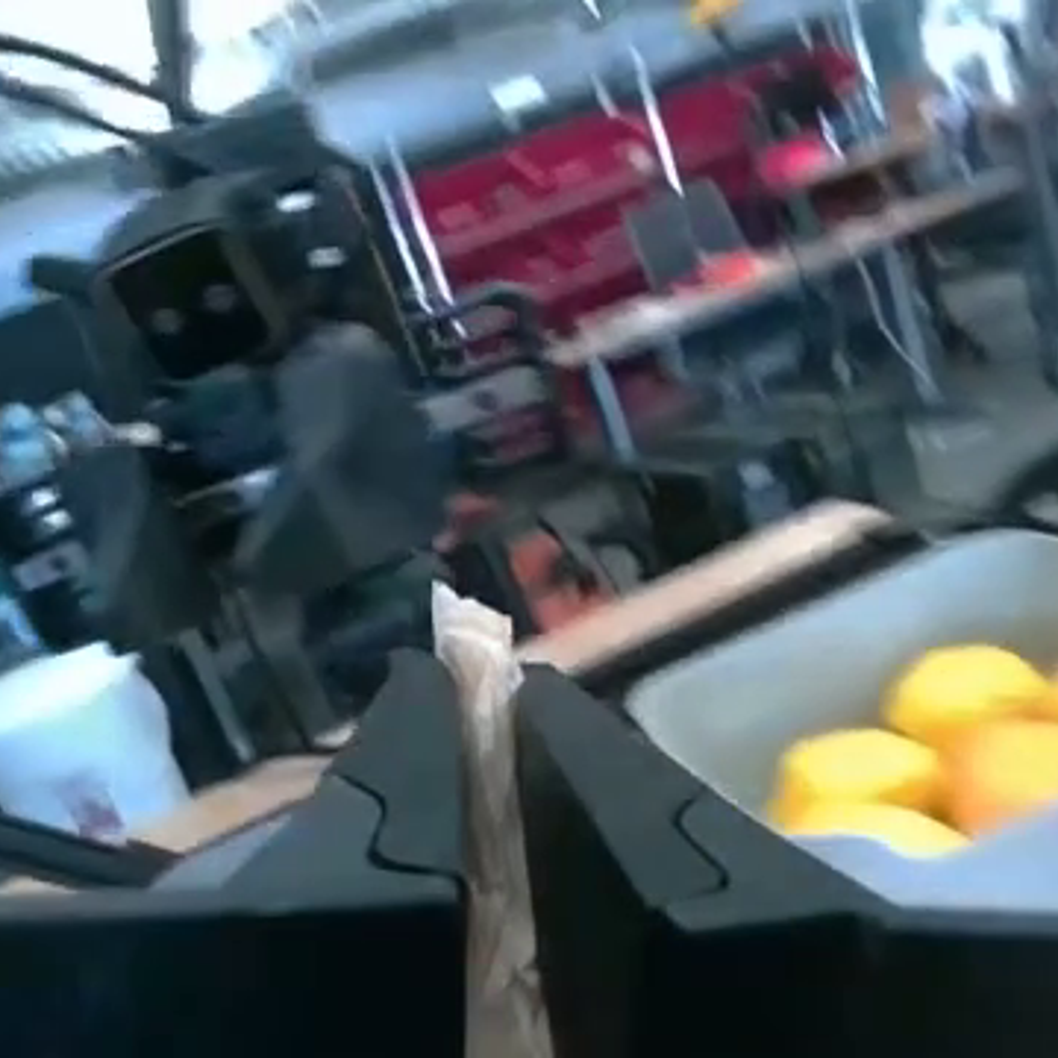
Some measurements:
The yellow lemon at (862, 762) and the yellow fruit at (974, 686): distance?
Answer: 5.7 centimeters.
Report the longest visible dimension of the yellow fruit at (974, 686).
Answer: 5.7 centimeters.
